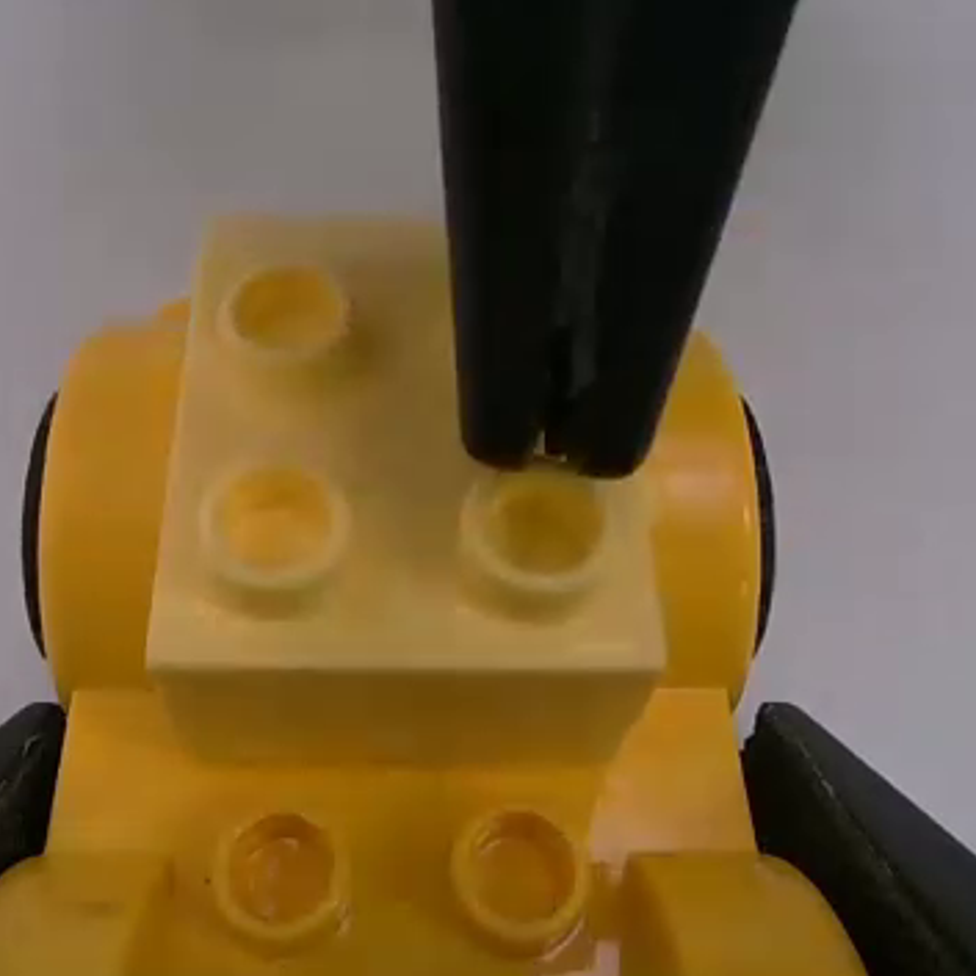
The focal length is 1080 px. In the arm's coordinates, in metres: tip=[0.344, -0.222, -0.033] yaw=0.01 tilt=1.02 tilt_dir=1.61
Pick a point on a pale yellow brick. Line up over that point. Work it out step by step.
Pale yellow brick: pixel (382, 413)
Going straight down, the gripper lands at: (396, 772)
Error right in the image ≈ 0.001 m
Error up in the image ≈ 0.015 m
Image right, in the arm's axes = (cos(yaw), sin(yaw)) = (cos(0.01), sin(0.01)) = (1.000, 0.010)
Image up, in the arm's axes = (-sin(yaw), cos(yaw)) = (-0.010, 1.000)
Move = error right × image right + error up × image up = 0.001 × (1.000, 0.010) + 0.015 × (-0.010, 1.000) = (0.001, 0.015) m
Goal = tip + move = (0.344, -0.222) + (0.001, 0.015) = (0.345, -0.207) m
Distance to move = √(0.001² + 0.015²) = 0.015 m
Already lined up (within 0.02 m)? 0.015 < 0.02, so yes
